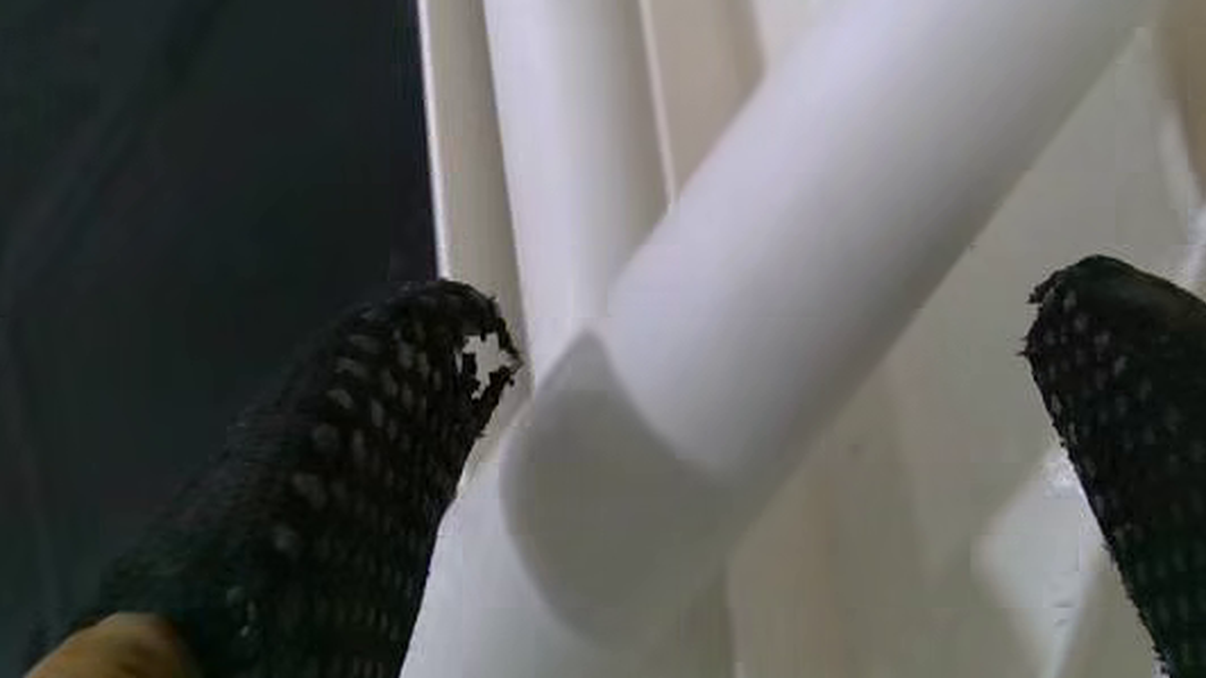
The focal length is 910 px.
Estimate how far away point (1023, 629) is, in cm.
13.7
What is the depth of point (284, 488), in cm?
6.4
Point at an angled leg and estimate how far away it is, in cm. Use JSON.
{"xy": [907, 103], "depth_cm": 9.8}
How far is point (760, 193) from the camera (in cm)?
10.0
